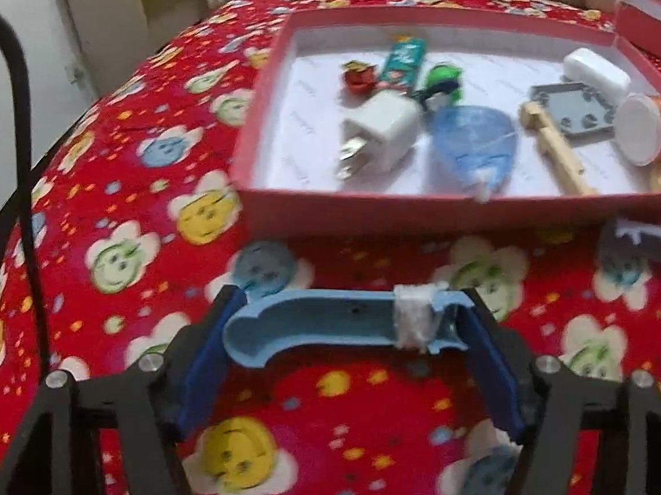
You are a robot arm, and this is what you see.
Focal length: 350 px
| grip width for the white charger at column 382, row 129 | 3.4 cm |
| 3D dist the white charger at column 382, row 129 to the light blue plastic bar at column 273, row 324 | 8.8 cm |
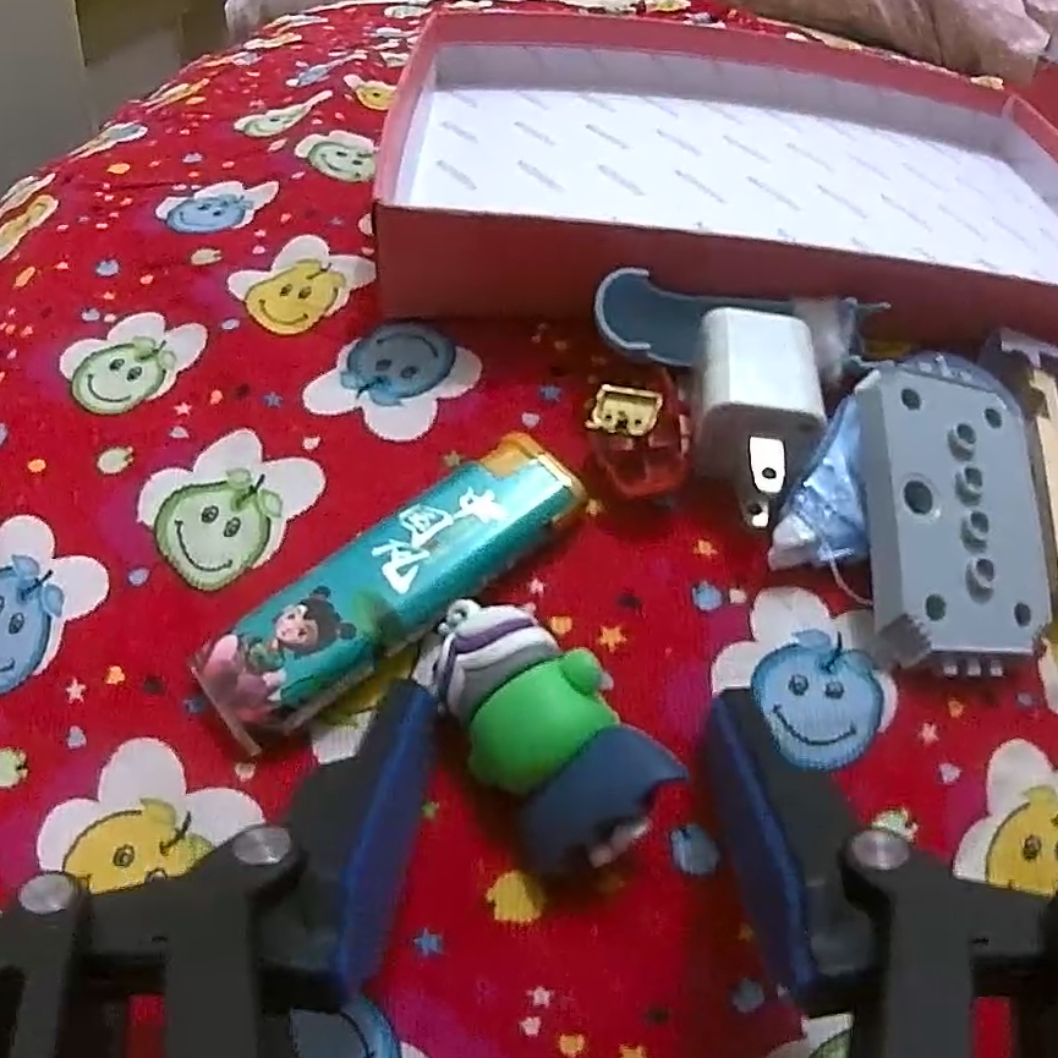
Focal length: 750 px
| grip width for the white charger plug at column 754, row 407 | 2.7 cm |
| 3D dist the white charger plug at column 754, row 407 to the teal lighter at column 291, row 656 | 9.7 cm |
